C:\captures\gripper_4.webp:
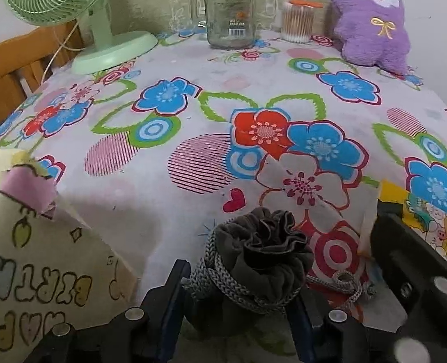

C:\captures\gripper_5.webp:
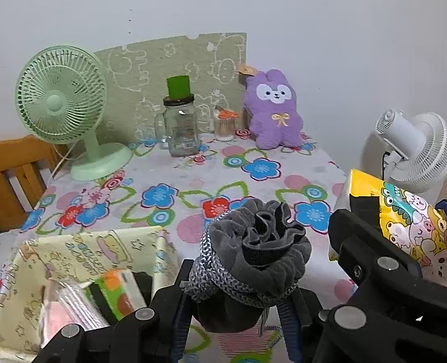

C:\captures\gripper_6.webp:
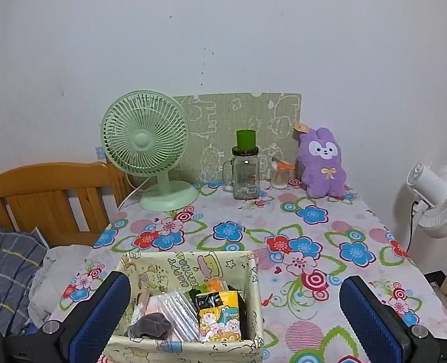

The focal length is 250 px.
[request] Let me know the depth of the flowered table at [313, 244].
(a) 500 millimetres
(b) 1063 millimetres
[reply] (a)
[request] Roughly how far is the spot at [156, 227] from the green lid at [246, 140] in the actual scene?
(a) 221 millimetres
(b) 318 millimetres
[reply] (b)
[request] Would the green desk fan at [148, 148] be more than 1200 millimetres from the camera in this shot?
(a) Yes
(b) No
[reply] (b)
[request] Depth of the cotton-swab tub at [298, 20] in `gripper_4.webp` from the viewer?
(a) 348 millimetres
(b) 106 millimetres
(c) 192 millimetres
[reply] (a)
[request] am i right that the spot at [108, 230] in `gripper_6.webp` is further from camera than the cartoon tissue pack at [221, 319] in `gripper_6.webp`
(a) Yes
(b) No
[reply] (a)
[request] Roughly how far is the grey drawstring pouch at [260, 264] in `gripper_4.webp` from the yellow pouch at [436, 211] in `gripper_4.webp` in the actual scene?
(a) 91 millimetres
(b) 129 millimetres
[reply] (b)
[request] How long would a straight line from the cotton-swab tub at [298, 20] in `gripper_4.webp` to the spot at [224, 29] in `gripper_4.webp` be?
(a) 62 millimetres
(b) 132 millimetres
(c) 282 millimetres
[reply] (b)
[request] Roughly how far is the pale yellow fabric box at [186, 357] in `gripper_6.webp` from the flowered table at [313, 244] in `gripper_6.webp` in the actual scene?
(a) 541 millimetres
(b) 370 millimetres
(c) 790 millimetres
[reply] (b)
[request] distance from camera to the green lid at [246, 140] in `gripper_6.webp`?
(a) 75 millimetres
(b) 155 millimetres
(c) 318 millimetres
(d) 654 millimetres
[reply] (d)
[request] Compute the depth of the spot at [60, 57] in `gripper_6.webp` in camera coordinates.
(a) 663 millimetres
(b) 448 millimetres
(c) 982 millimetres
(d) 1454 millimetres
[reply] (a)
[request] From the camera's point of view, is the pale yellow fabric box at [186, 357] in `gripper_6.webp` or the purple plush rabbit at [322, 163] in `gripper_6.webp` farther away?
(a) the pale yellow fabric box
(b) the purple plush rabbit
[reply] (b)
